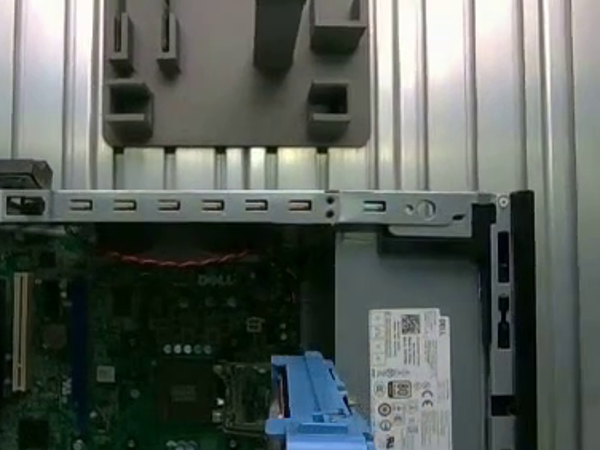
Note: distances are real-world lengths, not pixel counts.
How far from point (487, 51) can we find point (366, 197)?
0.856ft

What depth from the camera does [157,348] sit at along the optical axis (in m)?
0.46

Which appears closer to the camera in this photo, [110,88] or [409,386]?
[409,386]

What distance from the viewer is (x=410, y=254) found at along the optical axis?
1.102 ft

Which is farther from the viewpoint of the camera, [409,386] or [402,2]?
[402,2]

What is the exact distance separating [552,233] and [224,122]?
274 millimetres

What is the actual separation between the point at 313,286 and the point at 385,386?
13.0 centimetres

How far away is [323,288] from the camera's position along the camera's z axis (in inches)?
15.38

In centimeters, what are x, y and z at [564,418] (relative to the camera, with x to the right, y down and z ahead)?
(20.7, 15.2, 49.6)

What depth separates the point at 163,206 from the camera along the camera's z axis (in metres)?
0.31

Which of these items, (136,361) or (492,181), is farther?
(492,181)

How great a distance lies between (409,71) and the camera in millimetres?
513

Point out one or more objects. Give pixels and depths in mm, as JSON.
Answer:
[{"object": "motherboard", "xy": [160, 353], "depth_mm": 458}]

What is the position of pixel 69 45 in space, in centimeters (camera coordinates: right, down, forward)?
(-18.3, -14.2, 49.5)

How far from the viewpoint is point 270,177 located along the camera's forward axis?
49.6cm

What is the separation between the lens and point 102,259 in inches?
18.18

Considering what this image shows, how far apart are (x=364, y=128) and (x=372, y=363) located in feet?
0.74

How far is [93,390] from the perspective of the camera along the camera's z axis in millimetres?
453
